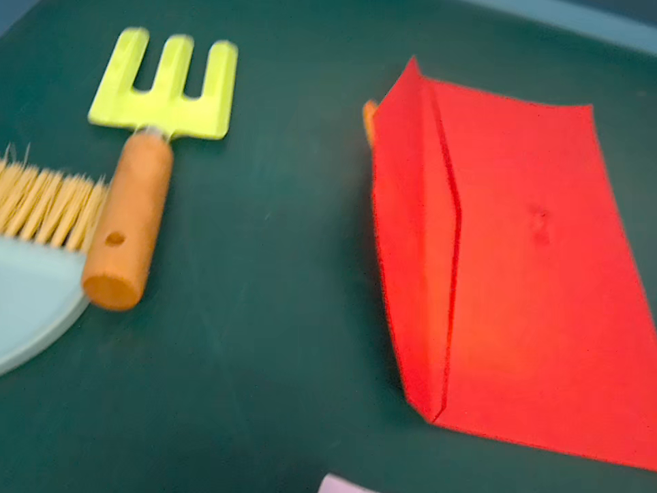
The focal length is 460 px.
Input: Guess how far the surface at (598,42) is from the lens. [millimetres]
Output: About 376 mm.
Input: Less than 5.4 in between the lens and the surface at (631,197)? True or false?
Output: False.
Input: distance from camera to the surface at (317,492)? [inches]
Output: About 6 in.
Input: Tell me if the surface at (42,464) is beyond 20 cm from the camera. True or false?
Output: False.
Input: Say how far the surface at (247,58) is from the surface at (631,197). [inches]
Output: About 9 in.
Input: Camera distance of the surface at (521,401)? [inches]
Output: About 7 in.
